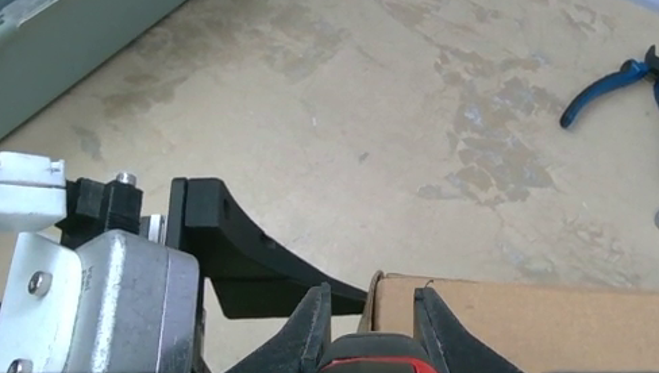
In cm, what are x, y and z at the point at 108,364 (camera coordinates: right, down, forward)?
(-4.5, 3.6, 12.4)

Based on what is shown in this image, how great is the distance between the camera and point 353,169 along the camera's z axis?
0.47m

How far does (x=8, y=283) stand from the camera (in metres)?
0.15

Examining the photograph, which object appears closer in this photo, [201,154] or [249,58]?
[201,154]

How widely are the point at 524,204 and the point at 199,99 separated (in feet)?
0.94

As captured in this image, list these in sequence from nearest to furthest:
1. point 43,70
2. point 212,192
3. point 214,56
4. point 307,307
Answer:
1. point 307,307
2. point 212,192
3. point 43,70
4. point 214,56

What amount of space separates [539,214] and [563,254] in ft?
0.12

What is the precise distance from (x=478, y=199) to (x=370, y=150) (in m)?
0.10

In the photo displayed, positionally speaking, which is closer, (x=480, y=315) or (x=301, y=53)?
(x=480, y=315)

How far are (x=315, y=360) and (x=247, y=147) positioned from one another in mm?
394

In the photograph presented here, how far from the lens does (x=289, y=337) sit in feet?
0.35

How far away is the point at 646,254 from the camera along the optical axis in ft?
1.45

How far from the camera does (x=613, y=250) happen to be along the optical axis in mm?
443

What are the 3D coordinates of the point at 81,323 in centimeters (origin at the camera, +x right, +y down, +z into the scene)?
(-5.2, 2.9, 12.8)

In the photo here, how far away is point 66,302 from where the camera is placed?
0.13 metres

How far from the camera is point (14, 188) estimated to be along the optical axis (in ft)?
0.46

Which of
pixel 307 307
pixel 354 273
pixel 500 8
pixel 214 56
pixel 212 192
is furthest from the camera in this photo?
pixel 500 8

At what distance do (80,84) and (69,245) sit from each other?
41.0 cm

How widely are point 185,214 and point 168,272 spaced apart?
66 mm

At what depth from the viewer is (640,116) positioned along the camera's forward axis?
1.677 feet

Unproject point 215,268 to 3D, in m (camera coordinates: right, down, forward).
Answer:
(-0.044, 0.032, 0.235)

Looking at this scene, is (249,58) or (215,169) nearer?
(215,169)

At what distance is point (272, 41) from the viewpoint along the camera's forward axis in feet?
1.78
